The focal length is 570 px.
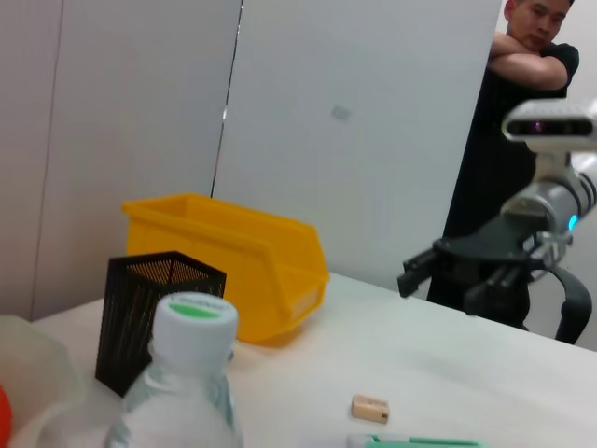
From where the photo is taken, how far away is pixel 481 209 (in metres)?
1.760

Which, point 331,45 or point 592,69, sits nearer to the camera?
point 331,45

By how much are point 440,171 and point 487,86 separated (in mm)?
937

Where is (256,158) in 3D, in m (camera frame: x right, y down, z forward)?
(-0.061, -0.116, 0.965)

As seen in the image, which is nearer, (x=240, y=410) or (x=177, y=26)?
(x=240, y=410)

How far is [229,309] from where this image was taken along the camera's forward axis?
0.726 feet

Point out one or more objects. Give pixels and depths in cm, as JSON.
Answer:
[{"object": "eraser", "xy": [370, 407], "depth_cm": 50.5}]

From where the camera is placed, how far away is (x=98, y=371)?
1.601 ft

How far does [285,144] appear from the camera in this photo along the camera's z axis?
94.5 centimetres

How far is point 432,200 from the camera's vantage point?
0.894m

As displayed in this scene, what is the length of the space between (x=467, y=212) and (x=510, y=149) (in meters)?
0.224

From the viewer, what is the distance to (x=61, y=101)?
607mm

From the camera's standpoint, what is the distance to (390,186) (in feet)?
2.981

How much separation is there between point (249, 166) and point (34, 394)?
0.623 m

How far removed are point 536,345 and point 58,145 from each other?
650 millimetres

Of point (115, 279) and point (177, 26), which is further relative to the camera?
point (177, 26)

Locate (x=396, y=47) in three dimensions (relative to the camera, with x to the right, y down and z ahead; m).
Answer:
(0.159, -0.273, 0.870)

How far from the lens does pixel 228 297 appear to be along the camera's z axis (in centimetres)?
60.4
